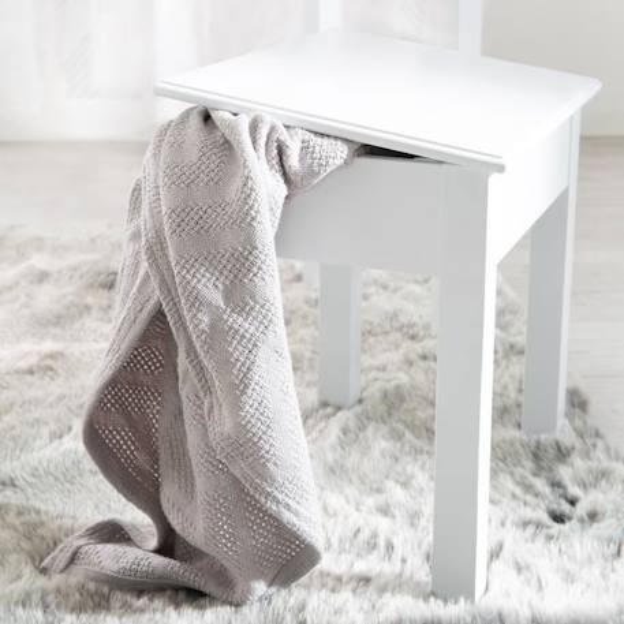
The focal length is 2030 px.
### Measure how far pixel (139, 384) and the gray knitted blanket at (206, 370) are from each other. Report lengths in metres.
~0.11 m

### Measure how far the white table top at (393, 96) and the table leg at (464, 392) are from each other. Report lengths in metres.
~0.26 m

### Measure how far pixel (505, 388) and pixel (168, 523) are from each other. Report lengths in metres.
~0.48 m

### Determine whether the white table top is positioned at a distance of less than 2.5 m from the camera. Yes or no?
yes

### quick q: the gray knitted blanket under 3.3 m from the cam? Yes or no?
yes

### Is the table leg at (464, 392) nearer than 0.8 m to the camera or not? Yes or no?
no

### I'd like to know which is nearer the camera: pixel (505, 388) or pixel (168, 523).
pixel (168, 523)

